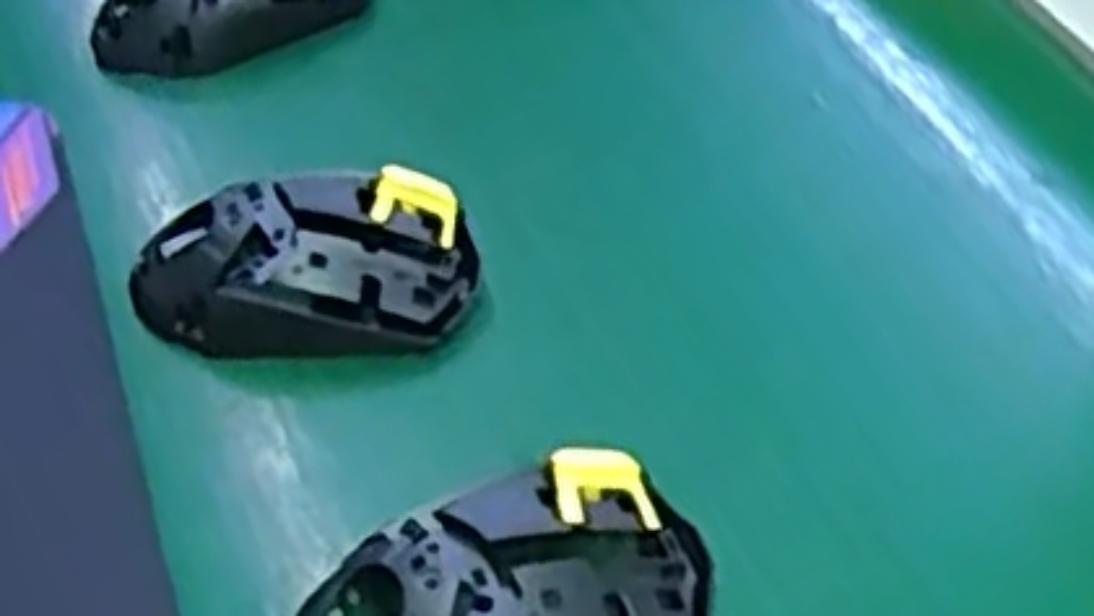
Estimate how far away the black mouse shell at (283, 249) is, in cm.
54.5
